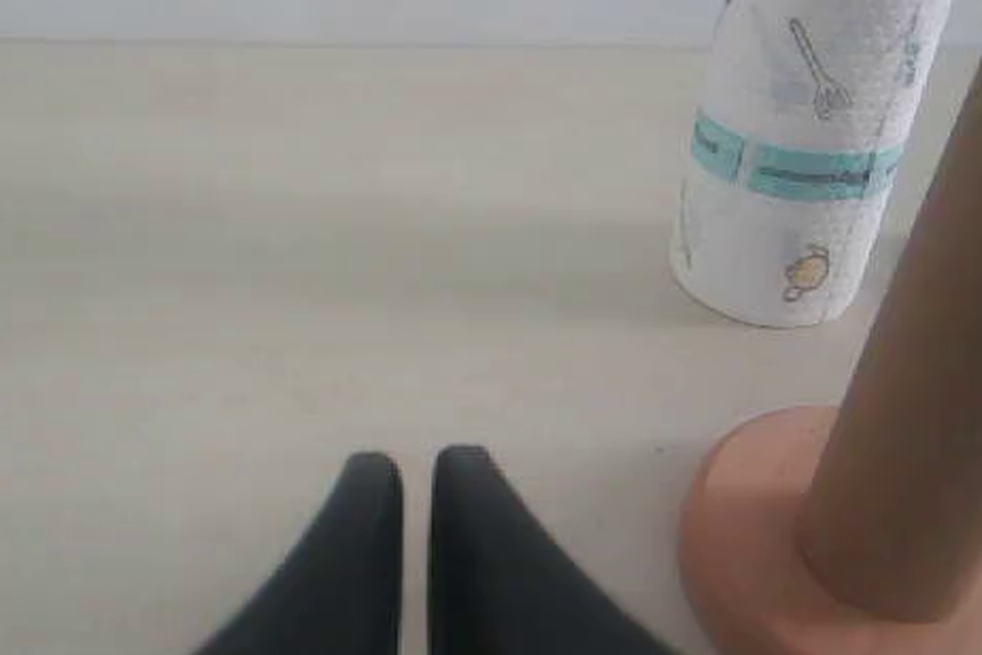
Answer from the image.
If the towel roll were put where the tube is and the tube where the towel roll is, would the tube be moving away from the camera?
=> Yes.
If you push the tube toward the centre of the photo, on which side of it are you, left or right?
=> Right.
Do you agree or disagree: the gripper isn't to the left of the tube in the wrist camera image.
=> Disagree.
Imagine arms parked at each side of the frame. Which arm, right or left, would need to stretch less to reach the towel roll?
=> Right.
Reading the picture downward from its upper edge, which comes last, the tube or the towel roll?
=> The tube.
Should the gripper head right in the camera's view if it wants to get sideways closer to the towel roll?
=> Yes.
